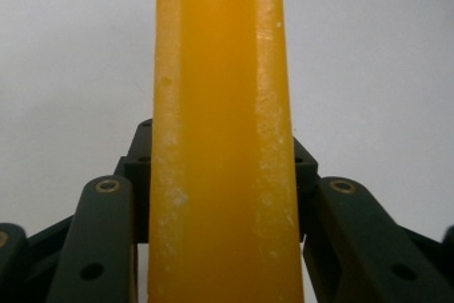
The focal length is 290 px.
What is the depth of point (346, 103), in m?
0.208
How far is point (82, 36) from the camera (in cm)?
18.9
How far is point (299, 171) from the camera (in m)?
0.083
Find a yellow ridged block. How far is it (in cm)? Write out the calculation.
Location: (223, 263)
Edges: (152, 148), (291, 148)
Size in the image = 291 - 152 = 139 px
Real size ≈ 3.5 cm
Depth = focal length * real size / size in the image = 290 * 3.5 / 139 = 7.3 cm
